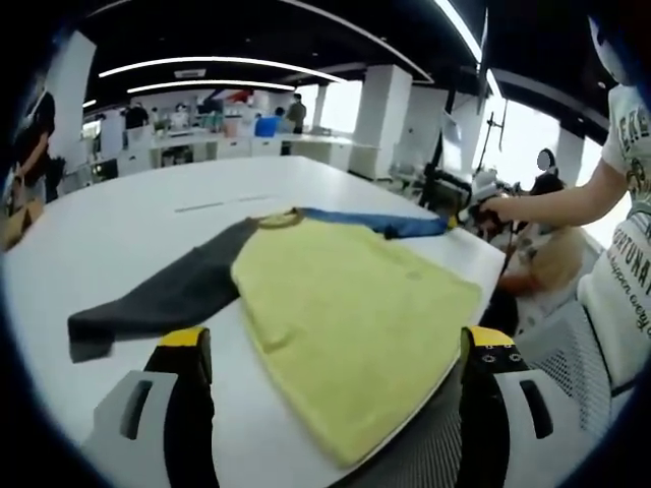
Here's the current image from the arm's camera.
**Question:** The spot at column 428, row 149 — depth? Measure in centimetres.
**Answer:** About 396.8 centimetres

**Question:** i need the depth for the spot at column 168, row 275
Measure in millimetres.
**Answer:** About 246 millimetres

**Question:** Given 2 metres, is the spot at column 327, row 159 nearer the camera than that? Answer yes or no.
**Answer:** No

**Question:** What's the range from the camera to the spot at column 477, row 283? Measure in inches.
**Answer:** About 14.3 inches

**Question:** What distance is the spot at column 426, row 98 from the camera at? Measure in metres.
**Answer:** About 3.691 metres

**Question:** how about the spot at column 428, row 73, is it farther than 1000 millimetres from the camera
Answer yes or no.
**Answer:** Yes

